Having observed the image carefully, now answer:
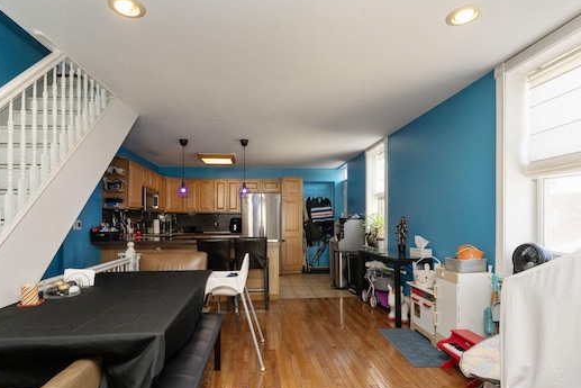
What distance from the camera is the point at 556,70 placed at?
2.43 metres

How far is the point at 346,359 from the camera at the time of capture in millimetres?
2646

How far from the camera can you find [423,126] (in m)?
3.93

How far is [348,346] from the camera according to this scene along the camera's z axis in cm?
291

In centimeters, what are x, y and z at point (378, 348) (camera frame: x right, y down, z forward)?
(85, 152, 290)

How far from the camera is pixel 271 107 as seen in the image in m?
3.48

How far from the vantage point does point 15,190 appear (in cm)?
208

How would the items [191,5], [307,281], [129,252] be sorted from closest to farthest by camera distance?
[191,5] < [129,252] < [307,281]

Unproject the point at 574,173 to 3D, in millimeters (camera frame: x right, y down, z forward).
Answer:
(2043, -137, 2288)

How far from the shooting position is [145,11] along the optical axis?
6.12 feet

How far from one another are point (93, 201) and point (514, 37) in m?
4.83

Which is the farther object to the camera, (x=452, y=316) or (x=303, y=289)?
(x=303, y=289)

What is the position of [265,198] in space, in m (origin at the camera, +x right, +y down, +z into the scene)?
(-0.58, 0.12, 6.79)

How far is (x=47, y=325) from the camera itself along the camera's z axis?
1.19m

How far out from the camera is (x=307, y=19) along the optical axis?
1994mm

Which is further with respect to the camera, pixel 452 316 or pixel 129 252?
pixel 129 252

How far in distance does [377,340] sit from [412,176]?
7.13 ft

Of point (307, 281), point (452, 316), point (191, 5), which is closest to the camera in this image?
point (191, 5)

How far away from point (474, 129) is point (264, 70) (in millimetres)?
2085

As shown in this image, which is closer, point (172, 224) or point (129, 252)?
point (129, 252)

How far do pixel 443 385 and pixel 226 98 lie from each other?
3.22 metres

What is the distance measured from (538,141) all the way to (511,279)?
180 centimetres

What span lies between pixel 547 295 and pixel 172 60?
2729 mm
